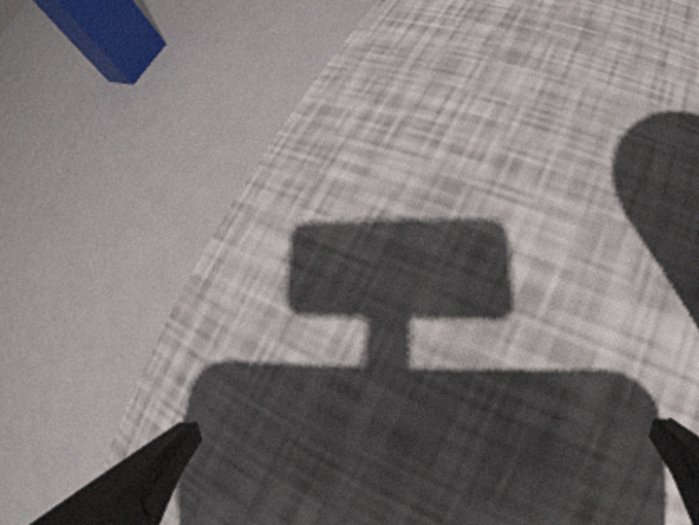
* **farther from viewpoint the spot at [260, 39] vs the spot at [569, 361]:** spot at [260, 39]
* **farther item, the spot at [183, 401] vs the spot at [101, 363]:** spot at [101, 363]
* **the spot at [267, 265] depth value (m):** 0.176
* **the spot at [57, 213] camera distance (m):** 1.434
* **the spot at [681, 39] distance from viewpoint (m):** 0.161
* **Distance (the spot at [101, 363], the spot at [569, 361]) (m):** 1.242
